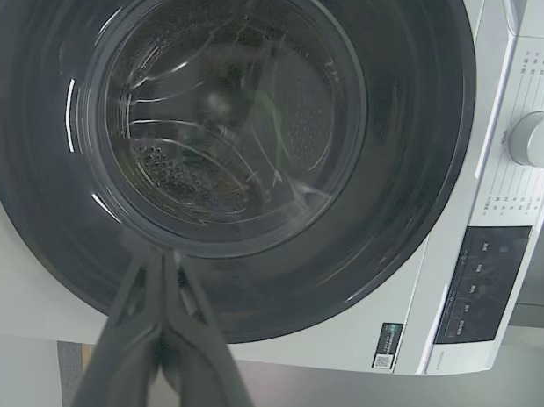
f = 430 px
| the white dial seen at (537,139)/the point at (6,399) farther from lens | The point at (6,399). |
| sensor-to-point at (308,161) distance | 49.2 centimeters. |
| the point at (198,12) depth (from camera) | 45.2 centimeters. |
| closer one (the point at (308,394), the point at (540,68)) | The point at (540,68). |
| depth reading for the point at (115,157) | 48.5 centimeters. |
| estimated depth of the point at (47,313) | 53.2 centimeters. |
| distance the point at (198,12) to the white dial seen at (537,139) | 38.4 centimeters. |
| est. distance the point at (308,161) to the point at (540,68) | 24.5 centimeters. |
